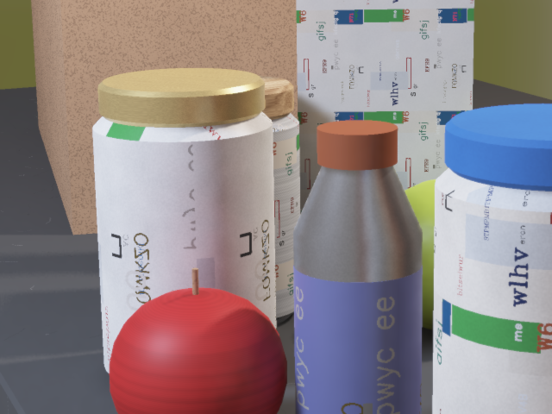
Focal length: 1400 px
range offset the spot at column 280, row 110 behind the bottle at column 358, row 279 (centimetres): 17.0
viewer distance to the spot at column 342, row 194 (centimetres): 51.0
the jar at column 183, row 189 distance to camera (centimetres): 58.1
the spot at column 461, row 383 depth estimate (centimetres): 43.1
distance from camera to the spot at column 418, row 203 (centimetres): 66.7
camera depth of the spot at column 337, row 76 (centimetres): 71.6
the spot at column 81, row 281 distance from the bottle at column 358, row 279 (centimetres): 30.9
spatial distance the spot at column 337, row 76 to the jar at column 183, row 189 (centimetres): 16.3
